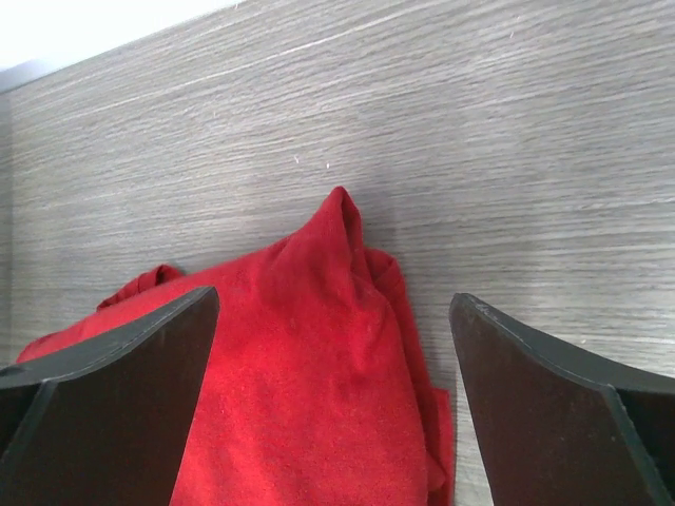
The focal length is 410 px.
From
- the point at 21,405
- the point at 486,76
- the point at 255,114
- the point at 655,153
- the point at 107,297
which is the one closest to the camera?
the point at 21,405

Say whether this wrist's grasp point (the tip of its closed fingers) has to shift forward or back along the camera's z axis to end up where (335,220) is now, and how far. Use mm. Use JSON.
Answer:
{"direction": "forward", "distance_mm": 22}

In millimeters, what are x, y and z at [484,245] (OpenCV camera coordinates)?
(67, -3, 191)

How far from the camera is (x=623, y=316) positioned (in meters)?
0.166

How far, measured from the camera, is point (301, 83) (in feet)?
0.776

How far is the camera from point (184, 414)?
12.0cm

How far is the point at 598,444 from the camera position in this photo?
0.065 metres

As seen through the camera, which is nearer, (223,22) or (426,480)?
(426,480)

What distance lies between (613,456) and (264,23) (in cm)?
26.7

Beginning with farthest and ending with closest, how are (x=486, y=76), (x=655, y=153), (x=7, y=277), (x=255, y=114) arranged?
(x=7, y=277), (x=255, y=114), (x=486, y=76), (x=655, y=153)

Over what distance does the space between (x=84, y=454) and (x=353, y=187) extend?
6.82 inches

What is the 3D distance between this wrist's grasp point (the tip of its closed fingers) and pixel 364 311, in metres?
0.024

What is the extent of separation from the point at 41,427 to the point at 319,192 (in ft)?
0.598

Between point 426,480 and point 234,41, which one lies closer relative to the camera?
point 426,480

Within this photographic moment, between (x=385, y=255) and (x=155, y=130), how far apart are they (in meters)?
0.197

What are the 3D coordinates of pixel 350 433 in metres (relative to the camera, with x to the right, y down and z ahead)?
(0.005, 0.077, 0.175)

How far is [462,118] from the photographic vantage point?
19.5 cm

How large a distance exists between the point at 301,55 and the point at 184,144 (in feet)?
0.336

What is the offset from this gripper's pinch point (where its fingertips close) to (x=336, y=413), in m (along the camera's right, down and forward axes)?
(0.002, 0.051, 0.026)

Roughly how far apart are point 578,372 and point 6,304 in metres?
0.476

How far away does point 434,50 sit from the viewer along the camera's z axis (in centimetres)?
20.1

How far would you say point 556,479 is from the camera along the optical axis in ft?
0.258

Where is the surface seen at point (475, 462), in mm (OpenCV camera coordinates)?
(64, 99, 193)

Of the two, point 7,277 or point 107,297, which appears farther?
point 7,277

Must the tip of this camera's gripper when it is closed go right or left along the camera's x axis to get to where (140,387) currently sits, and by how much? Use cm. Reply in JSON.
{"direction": "left", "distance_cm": 4.3}

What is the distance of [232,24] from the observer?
0.260 metres

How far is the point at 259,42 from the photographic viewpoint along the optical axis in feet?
0.821
